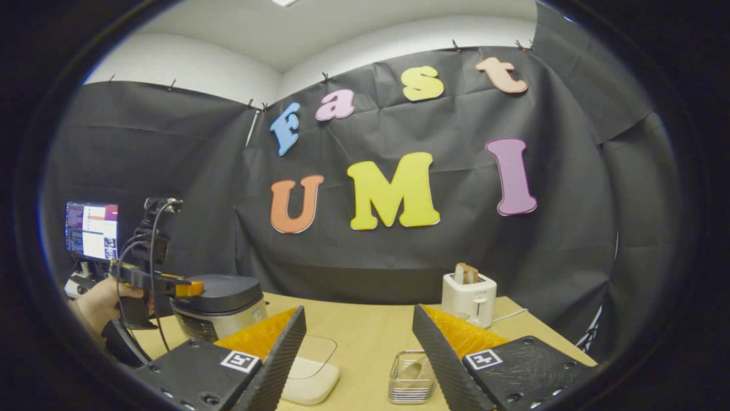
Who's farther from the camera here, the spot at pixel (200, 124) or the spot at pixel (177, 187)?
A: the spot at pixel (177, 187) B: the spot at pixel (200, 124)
B: the spot at pixel (200, 124)
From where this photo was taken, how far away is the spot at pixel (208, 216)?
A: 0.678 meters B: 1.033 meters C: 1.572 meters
B: 1.033 meters
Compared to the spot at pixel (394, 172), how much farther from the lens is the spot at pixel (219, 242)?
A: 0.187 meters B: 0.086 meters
A: 0.187 meters
